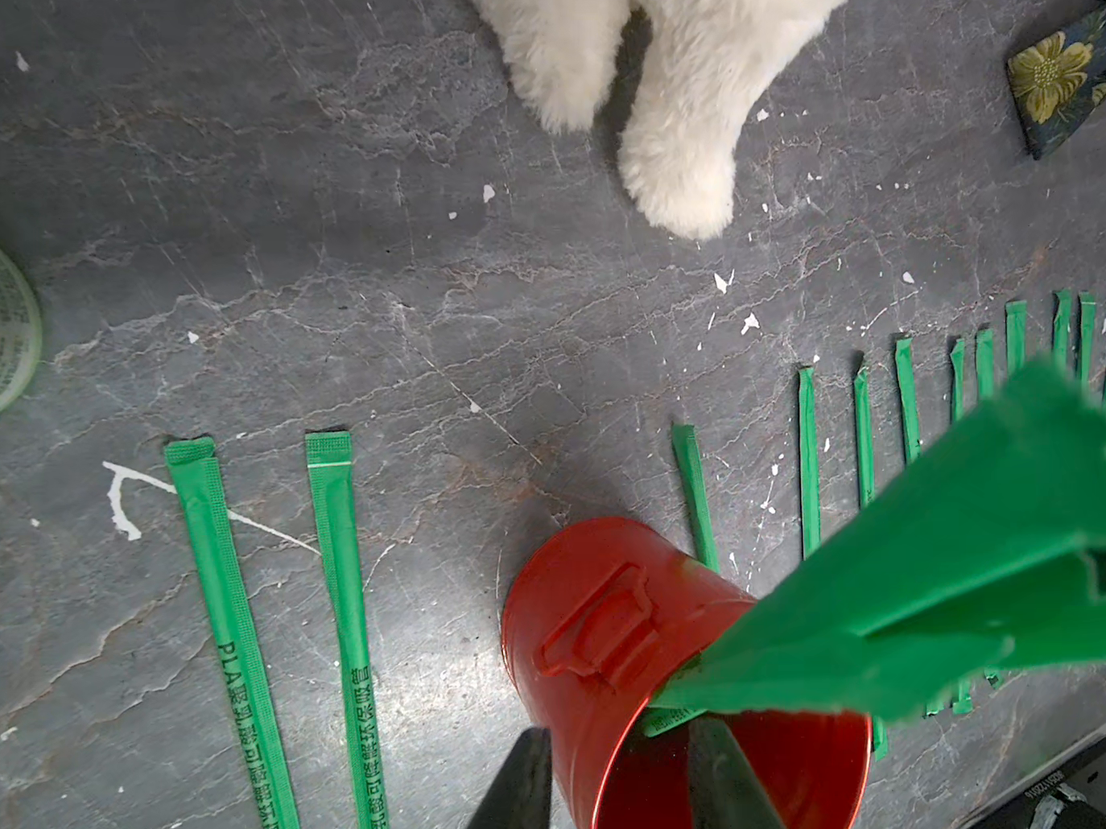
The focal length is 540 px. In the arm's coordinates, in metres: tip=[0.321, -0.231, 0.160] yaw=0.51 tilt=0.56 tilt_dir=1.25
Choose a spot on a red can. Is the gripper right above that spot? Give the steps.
Red can: at (588, 663)
Spot straight below the gripper: (478, 554)
Offset right in the picture: about 0.014 m
Offset up in the picture: about -0.010 m
Picture right, in the arm's axes = (cos(yaw), sin(yaw)) = (cos(0.51), sin(0.51)) = (0.873, 0.488)
Picture up, in the arm's axes = (-sin(yaw), cos(yaw)) = (-0.488, 0.873)
Move = offset right * picture right + offset up * picture up = 0.014 * (0.873, 0.488) + (-0.010) * (-0.488, 0.873) = (0.017, -0.002) m
New position = tip + move = (0.321, -0.231) + (0.017, -0.002) = (0.338, -0.233) m
Distance to move = sqrt(0.017^2 + (-0.002)^2) = 0.017 m
Lined up (within 0.02 m)? 0.017 < 0.02, so yes
